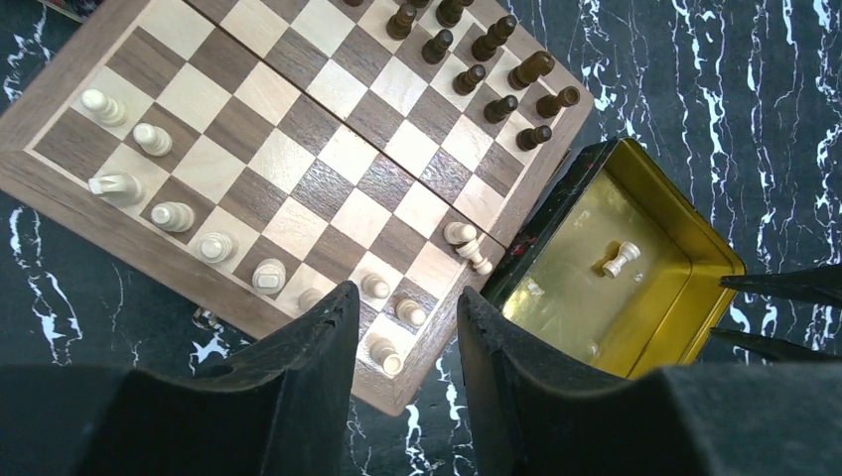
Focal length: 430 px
Input: how far is the board located at column 329, row 189 in front of gripper along the direction its pointing
Roughly is fine.
Output: about 5 inches
Input: lateral offset of the board located at column 329, row 189 from the gripper fingers? Roughly is fine.
Output: left 2 inches
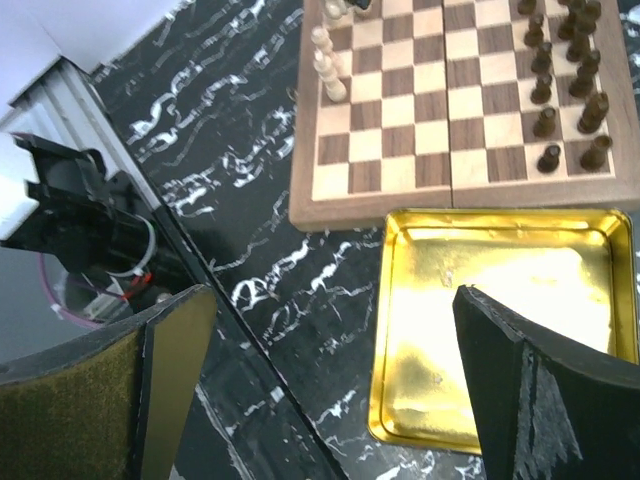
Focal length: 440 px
Input: how far is the board located at column 429, row 110 in front of gripper along the direction its pointing
Roughly is fine.
Output: about 10 inches
Input: lateral offset of the board located at column 429, row 110 from the gripper fingers? Roughly is fine.
Output: right 3 inches
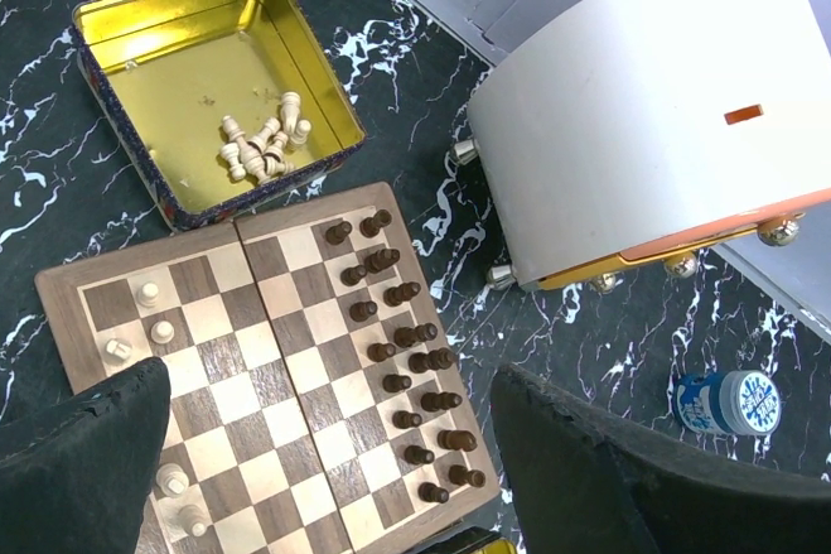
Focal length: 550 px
Input: how far is the gold tin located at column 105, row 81 in front of gripper along the direction its pointing
Roughly is fine.
Output: about 11 inches
Input: lateral offset of the gold tin from the gripper fingers? Roughly is fine.
Output: left 6 inches
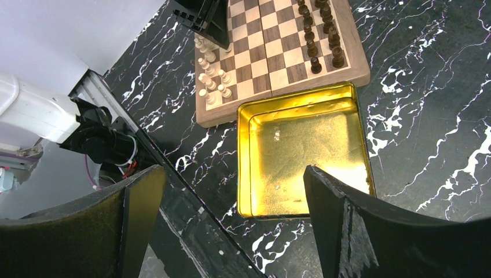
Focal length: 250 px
Input: how far is the gold tin located at column 300, row 145 in front of gripper along the direction its pointing
Roughly is fine.
Output: about 6 inches
Input: lateral offset of the gold tin located at column 300, row 145 from the gripper fingers? Roughly is fine.
Output: right 4 inches
